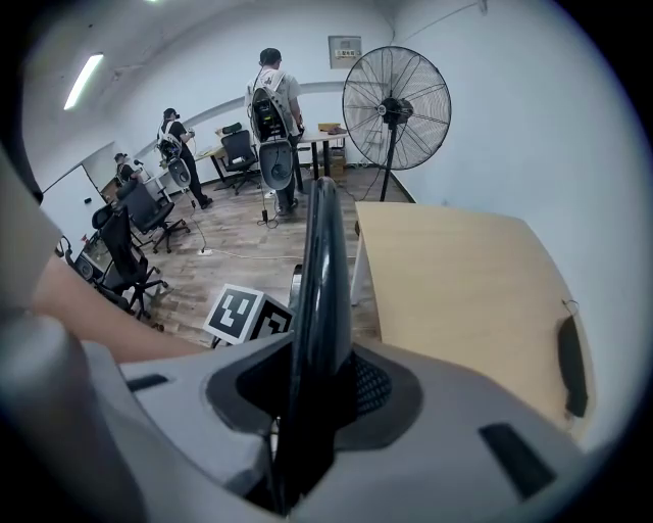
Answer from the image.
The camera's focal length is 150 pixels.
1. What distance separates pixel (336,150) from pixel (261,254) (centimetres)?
221 cm
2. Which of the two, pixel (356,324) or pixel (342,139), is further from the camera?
pixel (342,139)
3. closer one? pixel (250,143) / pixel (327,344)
pixel (327,344)
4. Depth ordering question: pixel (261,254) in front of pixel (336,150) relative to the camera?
yes
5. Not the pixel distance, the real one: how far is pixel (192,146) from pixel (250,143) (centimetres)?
139 cm
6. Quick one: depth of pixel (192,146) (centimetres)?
221 cm
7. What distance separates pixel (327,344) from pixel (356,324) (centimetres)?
103 cm
